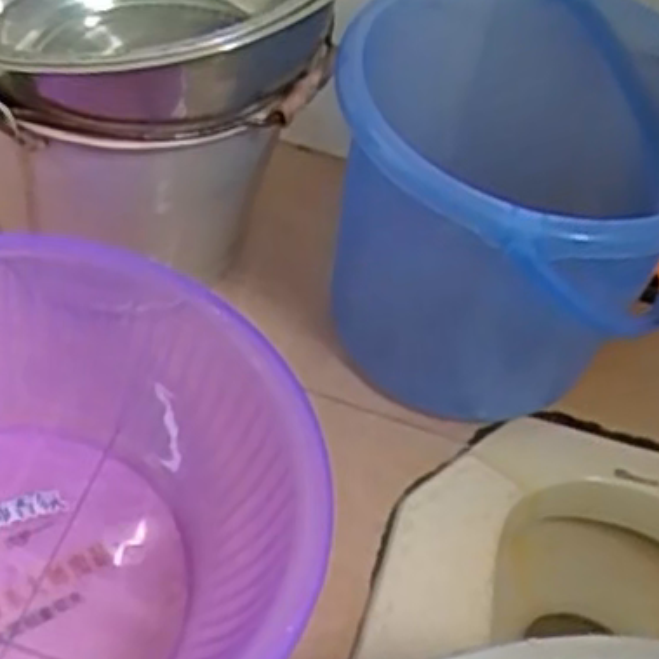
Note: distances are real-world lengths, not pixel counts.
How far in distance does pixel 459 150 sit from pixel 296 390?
34.0cm

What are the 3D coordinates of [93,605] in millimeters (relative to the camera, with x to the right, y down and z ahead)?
(-171, 200, 777)

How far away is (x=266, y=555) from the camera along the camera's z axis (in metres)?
0.772

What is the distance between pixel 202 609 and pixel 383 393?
27.0 cm

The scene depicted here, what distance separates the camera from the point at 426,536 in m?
0.862

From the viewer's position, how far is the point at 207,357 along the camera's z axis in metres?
0.817

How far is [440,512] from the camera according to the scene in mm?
879

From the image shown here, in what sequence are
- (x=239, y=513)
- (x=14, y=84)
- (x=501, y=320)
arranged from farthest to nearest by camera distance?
(x=501, y=320) → (x=239, y=513) → (x=14, y=84)

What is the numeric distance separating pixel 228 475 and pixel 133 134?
0.856ft

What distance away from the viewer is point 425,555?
2.787ft

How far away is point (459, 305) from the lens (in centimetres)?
87.7

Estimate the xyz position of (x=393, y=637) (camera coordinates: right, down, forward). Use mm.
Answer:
(47, 228, 810)

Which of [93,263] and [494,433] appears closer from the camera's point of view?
[93,263]

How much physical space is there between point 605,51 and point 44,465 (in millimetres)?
590

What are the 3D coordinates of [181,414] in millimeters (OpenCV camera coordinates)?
(-114, 66, 828)

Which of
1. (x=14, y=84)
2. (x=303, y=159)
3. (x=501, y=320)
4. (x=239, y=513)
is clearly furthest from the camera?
(x=303, y=159)

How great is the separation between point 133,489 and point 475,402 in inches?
11.90

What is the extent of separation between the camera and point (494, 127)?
98.4 cm

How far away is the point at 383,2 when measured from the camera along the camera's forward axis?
2.882 ft

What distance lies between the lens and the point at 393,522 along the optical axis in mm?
867

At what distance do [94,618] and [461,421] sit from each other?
0.357m

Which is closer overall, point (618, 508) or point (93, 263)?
point (93, 263)

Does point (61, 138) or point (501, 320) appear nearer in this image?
point (61, 138)
